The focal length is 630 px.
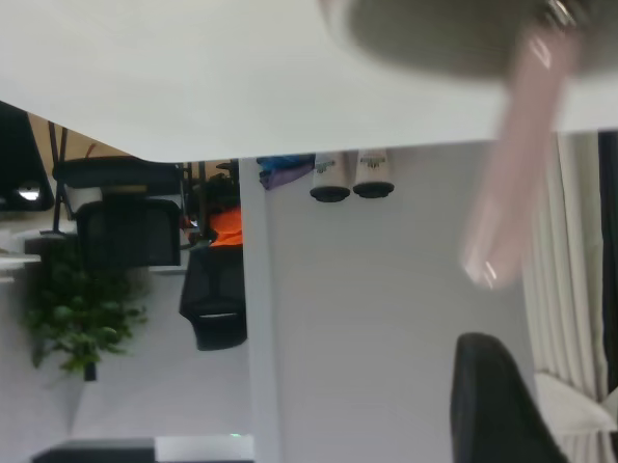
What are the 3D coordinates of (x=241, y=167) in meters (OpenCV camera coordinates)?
(-0.164, -0.156, 1.553)

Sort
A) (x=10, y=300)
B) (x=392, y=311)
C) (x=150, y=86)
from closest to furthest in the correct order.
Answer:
(x=150, y=86) → (x=392, y=311) → (x=10, y=300)

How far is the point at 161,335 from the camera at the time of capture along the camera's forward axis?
4.811 m

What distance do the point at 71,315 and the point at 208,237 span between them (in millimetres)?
2073

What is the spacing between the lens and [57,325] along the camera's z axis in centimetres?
489.3

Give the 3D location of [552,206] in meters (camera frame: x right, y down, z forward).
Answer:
(0.436, -0.046, 1.139)

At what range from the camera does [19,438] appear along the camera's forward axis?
462.7 cm

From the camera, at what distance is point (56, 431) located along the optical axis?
4.884 meters

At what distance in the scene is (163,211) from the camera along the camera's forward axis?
333.0 centimetres

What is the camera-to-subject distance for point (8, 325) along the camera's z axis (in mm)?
4506

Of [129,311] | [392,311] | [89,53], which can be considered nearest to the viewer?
[89,53]

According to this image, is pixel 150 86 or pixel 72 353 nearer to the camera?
pixel 150 86

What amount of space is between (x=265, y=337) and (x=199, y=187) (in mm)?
1938

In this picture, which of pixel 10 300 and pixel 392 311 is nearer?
pixel 392 311

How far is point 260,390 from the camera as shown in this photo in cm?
144.8

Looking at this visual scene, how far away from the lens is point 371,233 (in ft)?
4.830

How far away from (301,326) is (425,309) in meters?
0.284

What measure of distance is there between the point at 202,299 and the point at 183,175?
2.403ft

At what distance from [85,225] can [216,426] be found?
1972mm

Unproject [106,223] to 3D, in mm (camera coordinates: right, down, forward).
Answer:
(-1049, -40, 3339)

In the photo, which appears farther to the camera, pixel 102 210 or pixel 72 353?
pixel 72 353

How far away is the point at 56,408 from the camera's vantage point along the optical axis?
4.900 metres

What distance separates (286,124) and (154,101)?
11.3cm
